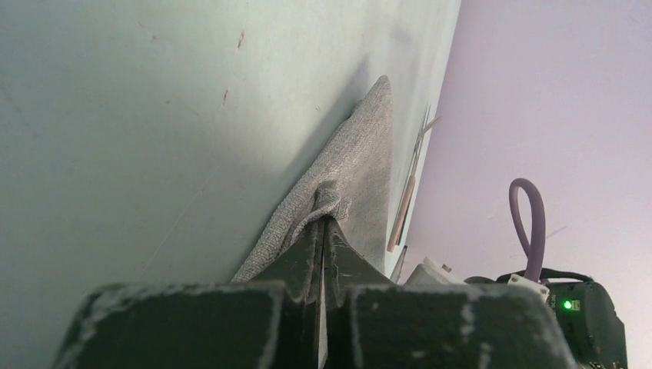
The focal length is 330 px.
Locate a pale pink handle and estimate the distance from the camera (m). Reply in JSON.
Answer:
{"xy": [405, 203], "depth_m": 0.496}

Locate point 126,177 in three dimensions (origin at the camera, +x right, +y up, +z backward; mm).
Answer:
(-38, 2, -62)

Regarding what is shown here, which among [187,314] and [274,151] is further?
[274,151]

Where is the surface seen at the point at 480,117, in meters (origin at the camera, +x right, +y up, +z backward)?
(0.313, 0.140, -0.672)

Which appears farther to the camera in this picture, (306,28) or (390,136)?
(390,136)

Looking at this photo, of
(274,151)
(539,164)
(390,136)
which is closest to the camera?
(274,151)

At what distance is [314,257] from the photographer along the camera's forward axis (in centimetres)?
9.6

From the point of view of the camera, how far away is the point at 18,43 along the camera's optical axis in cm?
4.3

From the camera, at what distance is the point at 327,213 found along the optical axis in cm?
14.0

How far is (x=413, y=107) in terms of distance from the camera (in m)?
0.371

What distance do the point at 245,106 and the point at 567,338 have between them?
24.8cm

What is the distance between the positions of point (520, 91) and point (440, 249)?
38.7 cm

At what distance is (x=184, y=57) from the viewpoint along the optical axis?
0.222 ft

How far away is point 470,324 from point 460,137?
72.9 centimetres

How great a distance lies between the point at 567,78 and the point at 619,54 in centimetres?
7.7

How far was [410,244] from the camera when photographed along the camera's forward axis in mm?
825

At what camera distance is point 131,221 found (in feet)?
0.216

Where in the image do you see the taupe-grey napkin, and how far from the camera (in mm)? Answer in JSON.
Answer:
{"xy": [361, 154], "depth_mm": 166}

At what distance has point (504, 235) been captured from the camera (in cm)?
72.6
